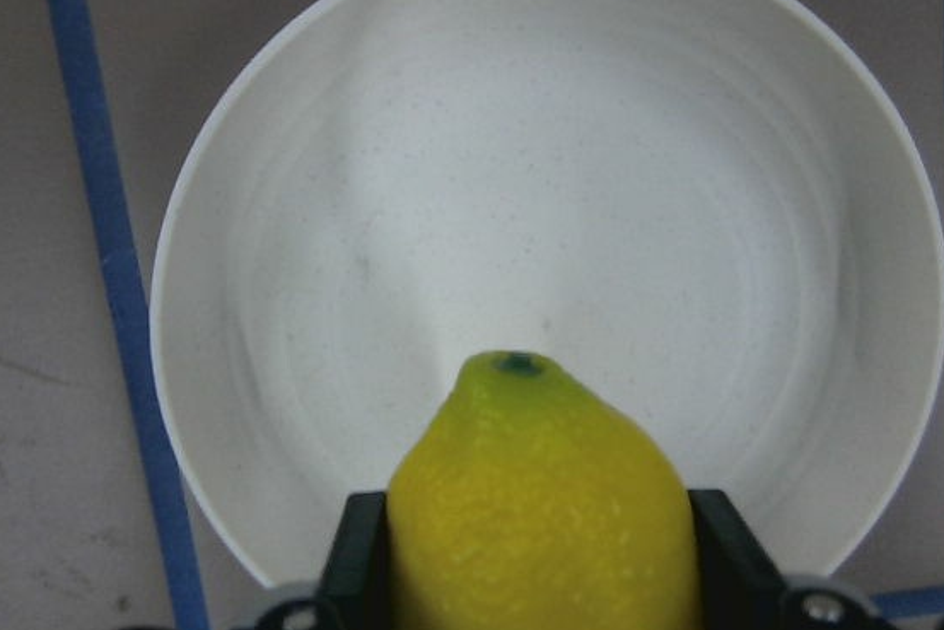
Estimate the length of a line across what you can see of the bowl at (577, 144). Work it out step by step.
True size ≈ 18.9 cm
Edge pixels: (156, 260), (943, 243)
Size in the image = √((943 - 156)² + (260 - 243)²) = 787 px
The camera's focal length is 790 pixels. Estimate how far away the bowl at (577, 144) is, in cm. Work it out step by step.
Depth = focal length · true size / size in the image = 790 · 18.9 / 787 = 19.0 cm
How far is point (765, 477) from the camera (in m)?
0.22
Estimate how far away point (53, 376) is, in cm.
21.7
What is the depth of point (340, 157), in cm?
20.4
